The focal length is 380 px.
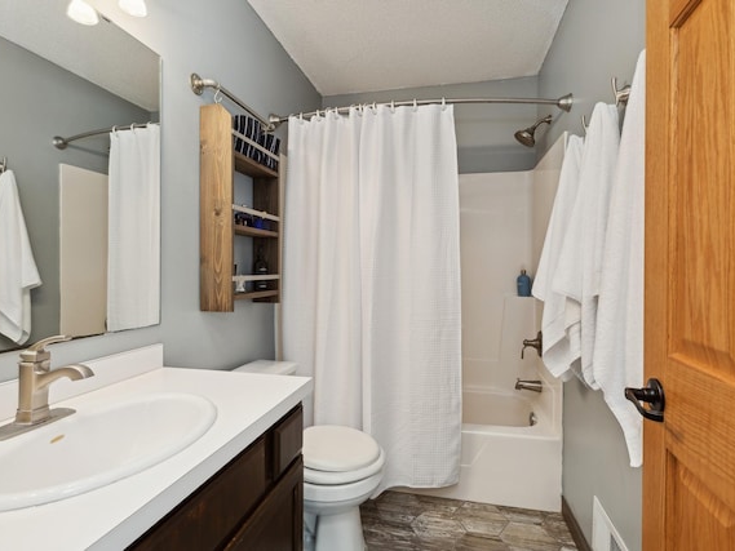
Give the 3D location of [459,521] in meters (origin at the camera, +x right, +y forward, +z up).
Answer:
(0.45, 1.83, -1.20)

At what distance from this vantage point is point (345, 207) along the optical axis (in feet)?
6.37

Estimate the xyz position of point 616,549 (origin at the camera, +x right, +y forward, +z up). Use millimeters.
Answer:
(865, 1291, -949)

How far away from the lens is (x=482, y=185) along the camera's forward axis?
261 cm

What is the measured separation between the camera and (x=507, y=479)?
1.91 metres

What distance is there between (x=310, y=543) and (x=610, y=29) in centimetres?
228

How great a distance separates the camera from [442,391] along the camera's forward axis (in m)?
1.83

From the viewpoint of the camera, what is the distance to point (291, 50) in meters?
2.24

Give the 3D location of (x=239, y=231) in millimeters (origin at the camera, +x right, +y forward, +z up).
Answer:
(-547, 1649, 188)

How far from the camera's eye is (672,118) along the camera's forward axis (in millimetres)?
686

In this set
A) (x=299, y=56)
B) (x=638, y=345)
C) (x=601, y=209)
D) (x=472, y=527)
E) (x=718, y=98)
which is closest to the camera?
(x=718, y=98)

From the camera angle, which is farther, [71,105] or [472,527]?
[472,527]

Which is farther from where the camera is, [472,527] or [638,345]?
[472,527]

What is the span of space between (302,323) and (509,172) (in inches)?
67.4

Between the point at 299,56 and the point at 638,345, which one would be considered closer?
the point at 638,345

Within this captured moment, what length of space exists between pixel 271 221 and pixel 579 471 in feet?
6.04

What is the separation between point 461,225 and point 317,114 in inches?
48.7

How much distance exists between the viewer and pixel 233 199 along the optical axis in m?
1.62

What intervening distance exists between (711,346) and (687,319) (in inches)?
3.0

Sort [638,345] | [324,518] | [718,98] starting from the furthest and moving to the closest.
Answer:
1. [324,518]
2. [638,345]
3. [718,98]

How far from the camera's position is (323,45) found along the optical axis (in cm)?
219

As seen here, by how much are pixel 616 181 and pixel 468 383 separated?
1874mm

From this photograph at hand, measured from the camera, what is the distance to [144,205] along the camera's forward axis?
1.26 metres
